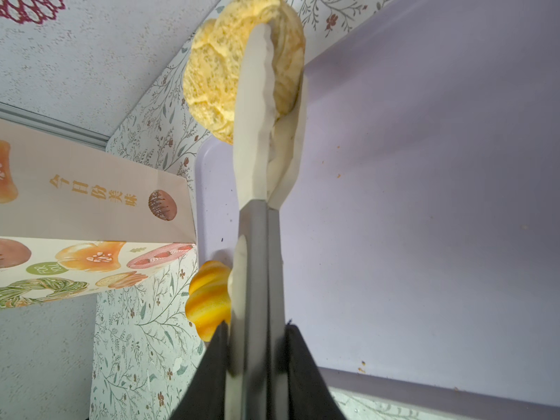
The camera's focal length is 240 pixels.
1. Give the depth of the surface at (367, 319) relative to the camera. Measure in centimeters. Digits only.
19.0
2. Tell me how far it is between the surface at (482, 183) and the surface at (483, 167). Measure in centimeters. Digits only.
1.0
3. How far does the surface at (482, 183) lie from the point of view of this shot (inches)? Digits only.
6.3
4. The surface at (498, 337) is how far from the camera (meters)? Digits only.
0.150
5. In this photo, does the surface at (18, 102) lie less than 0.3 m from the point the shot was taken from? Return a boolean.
false
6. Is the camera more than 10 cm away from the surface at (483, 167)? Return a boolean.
true
